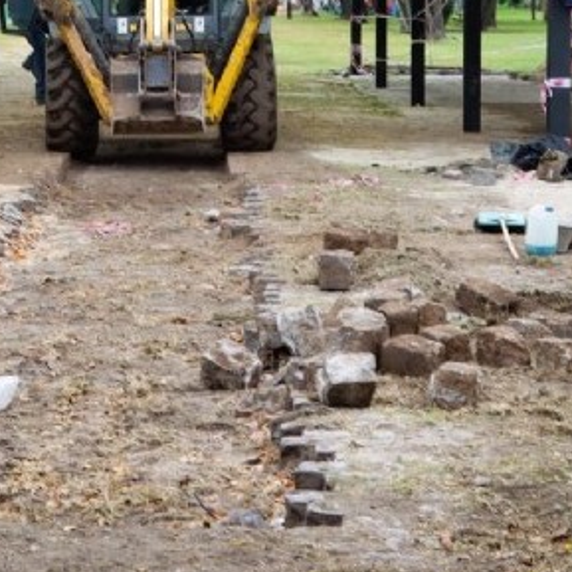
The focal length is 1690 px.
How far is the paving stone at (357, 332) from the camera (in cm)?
796.1
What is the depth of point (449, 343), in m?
7.961
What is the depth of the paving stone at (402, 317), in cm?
833.6
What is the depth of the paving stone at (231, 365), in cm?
821.1
